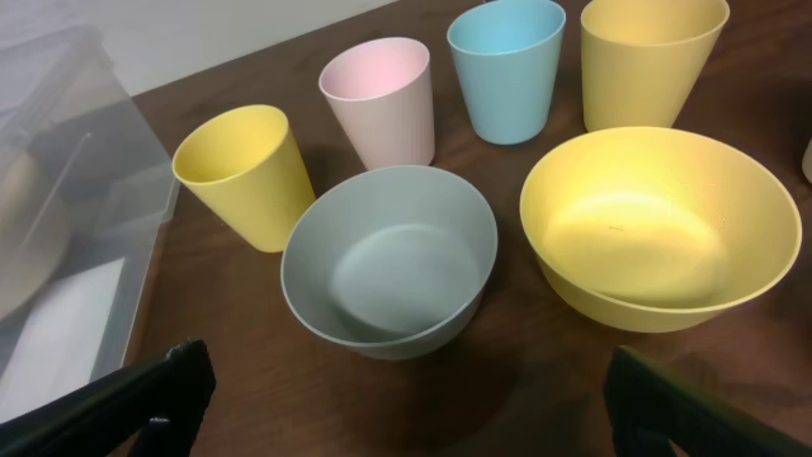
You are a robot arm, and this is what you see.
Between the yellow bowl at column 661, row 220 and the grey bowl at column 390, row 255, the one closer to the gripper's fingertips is the grey bowl.
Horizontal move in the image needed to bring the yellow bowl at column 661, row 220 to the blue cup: left.
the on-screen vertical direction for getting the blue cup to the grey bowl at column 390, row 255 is down
